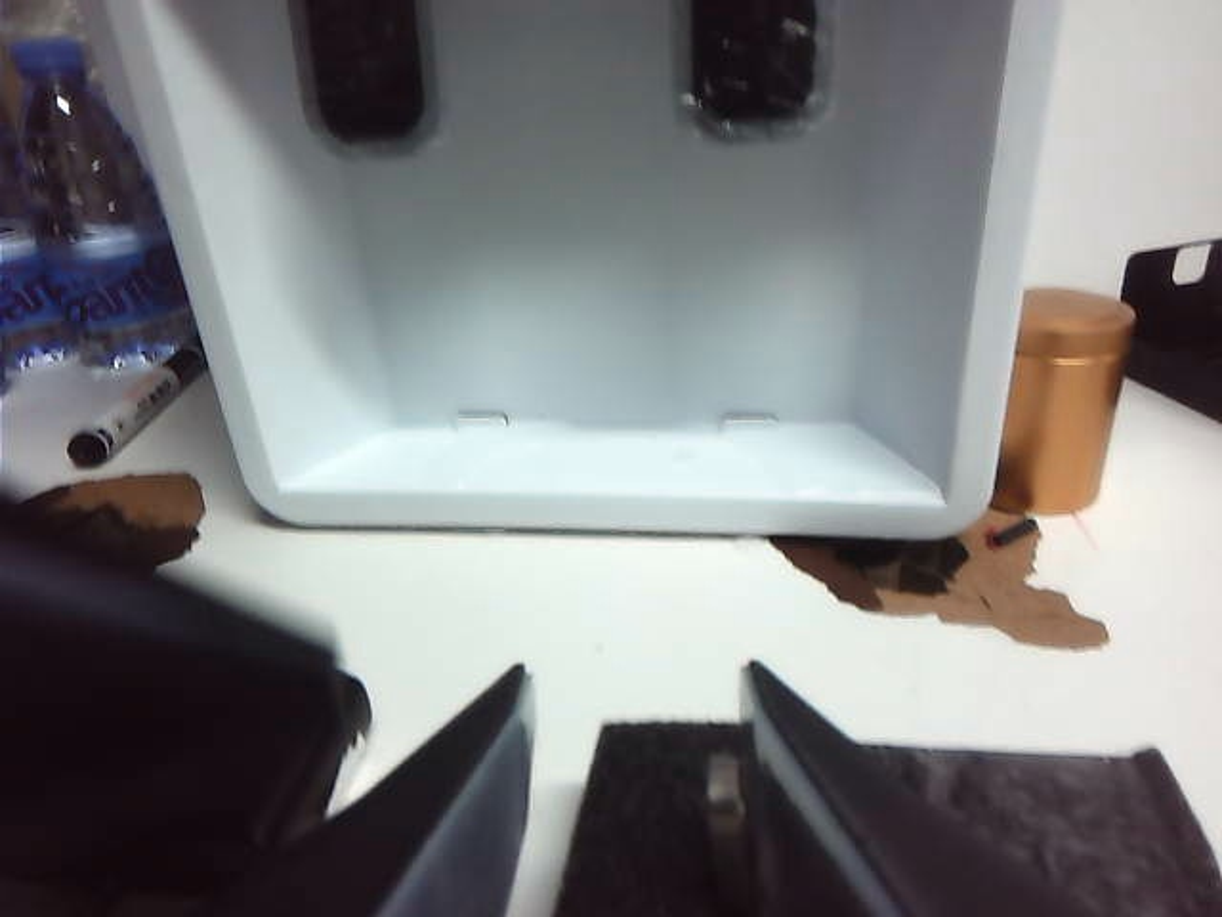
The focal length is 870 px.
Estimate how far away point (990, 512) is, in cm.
29.2
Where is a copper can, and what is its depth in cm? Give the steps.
Pixel: (1064, 392)
Edge pixels: (1047, 515), (1081, 290)
Span in pixels = √((1081 - 1047)² + (515 - 290)²) = 228 px
Actual span ≈ 7.4 cm
Depth = focal length × actual span / span in pixels = 870 × 7.4 / 228 = 28.2 cm
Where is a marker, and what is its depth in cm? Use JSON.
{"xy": [132, 409], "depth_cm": 41.3}
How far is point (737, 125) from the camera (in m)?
0.22
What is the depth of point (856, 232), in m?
0.26
